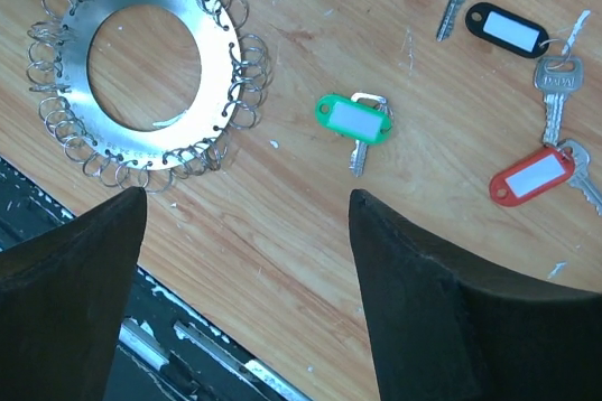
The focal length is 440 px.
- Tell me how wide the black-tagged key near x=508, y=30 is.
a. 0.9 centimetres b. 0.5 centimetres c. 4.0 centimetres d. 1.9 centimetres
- d
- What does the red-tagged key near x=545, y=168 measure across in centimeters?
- 2.2 centimetres
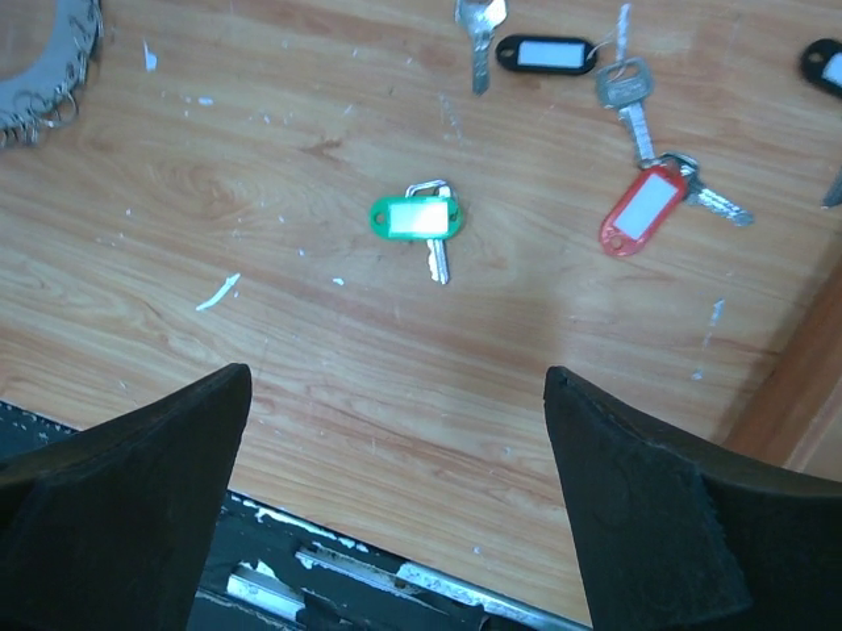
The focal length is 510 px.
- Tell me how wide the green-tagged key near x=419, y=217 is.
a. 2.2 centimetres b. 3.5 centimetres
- a
